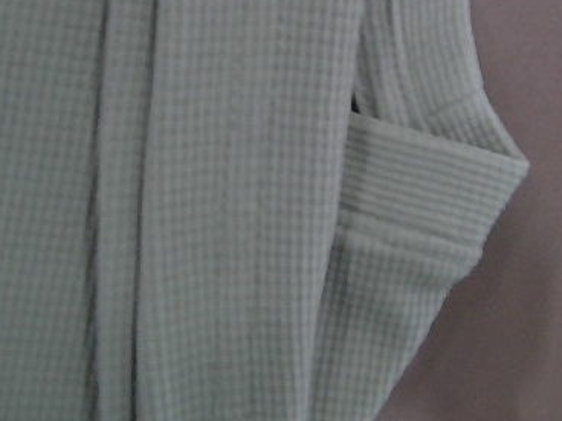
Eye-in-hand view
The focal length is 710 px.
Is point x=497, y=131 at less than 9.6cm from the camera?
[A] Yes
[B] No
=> B
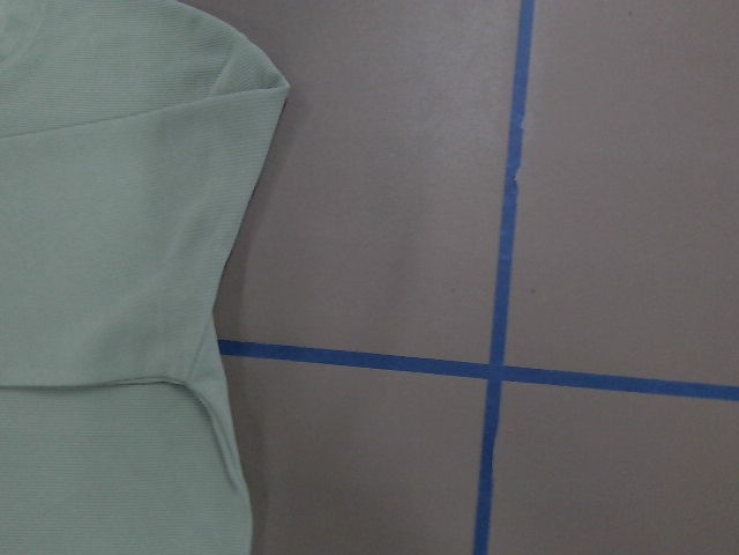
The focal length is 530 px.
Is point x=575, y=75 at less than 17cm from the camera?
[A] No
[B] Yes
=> A
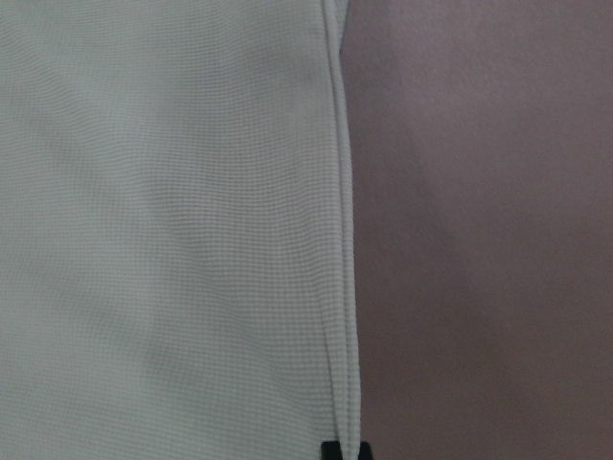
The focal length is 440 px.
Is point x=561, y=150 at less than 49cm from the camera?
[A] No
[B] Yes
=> B
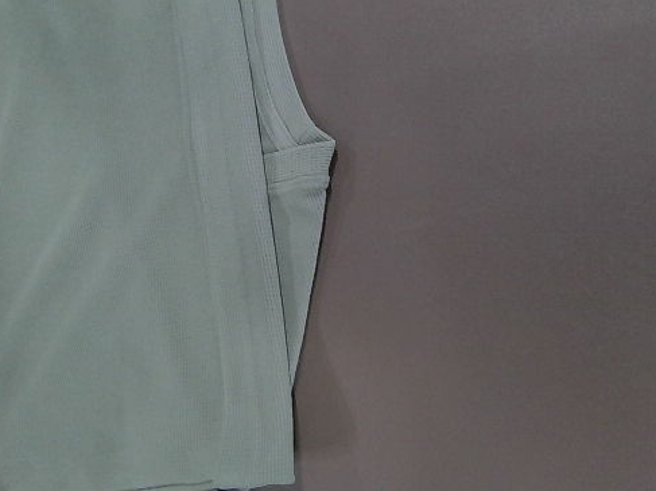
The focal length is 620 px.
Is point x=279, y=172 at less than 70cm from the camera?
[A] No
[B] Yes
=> B
